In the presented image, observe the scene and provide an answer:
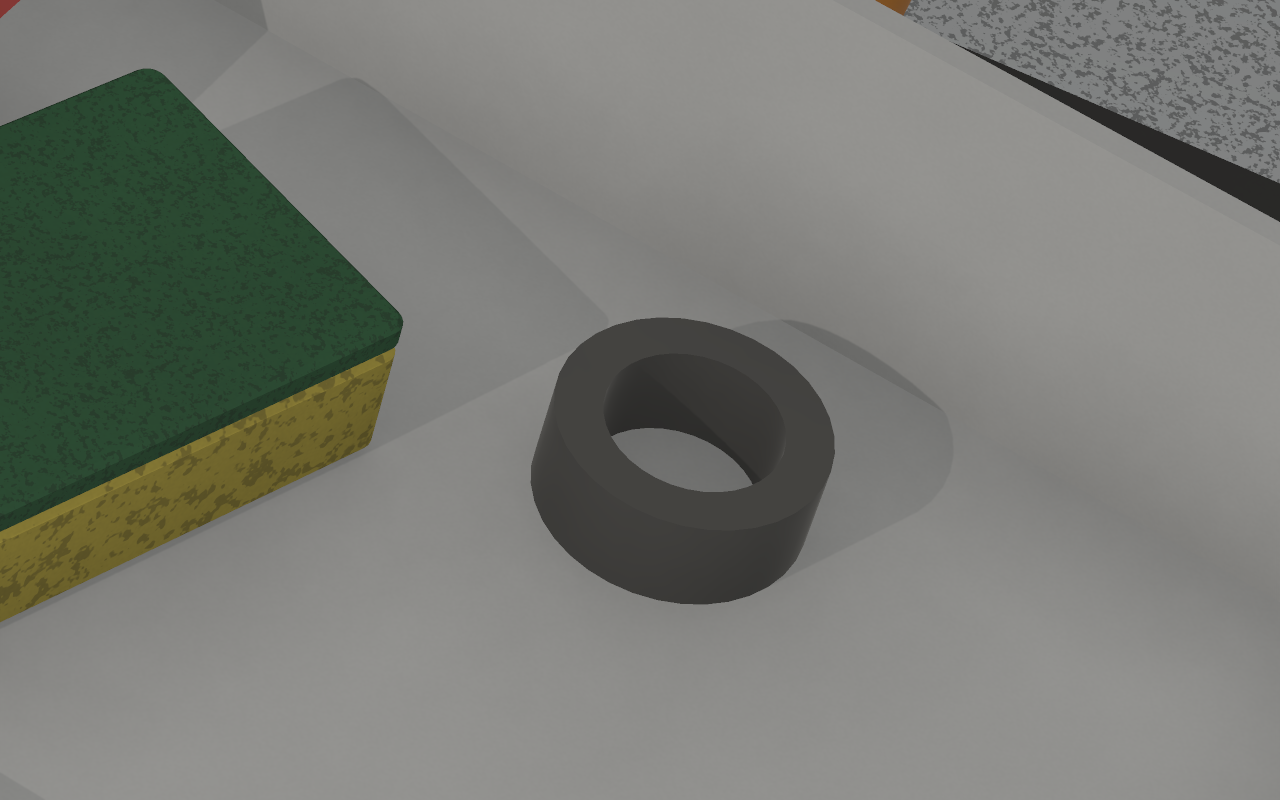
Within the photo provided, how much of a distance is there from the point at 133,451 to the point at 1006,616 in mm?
160

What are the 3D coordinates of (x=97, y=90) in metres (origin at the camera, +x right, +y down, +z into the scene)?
(-0.093, -0.053, 0.876)

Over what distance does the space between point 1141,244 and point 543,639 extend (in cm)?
12.2

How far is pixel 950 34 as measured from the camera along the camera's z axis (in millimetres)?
2106

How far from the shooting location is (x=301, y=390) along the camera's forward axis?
33.28 inches

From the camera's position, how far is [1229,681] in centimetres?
88.5

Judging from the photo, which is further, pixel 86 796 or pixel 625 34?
pixel 625 34

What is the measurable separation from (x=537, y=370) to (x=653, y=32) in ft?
0.205

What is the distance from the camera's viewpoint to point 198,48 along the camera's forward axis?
0.936m

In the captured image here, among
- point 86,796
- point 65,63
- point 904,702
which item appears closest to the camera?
point 86,796

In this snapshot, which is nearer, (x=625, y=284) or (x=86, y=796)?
(x=86, y=796)

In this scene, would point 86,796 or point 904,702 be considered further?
point 904,702

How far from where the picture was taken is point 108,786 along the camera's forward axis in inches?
32.03

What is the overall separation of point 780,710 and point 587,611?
0.037 meters

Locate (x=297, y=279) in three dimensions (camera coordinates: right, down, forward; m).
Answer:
(-0.057, -0.020, 0.856)

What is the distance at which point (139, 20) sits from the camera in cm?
93.8

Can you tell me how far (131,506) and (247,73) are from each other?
0.128 m

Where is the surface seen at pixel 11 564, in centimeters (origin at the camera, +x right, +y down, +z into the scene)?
(-10.0, 2.6, 81.9)

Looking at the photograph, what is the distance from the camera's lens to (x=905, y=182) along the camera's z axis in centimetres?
88.9

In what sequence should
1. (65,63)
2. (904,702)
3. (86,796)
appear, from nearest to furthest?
1. (86,796)
2. (904,702)
3. (65,63)

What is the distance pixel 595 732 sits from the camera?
2.770 ft

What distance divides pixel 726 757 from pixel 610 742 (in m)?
0.020

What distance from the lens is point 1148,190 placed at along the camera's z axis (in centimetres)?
86.3
